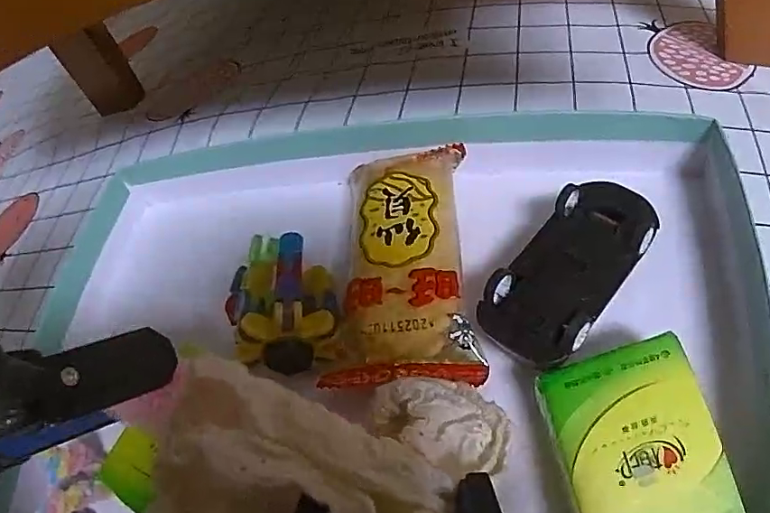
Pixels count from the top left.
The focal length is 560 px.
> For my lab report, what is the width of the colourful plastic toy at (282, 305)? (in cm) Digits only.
3.8
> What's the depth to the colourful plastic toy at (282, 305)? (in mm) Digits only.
182
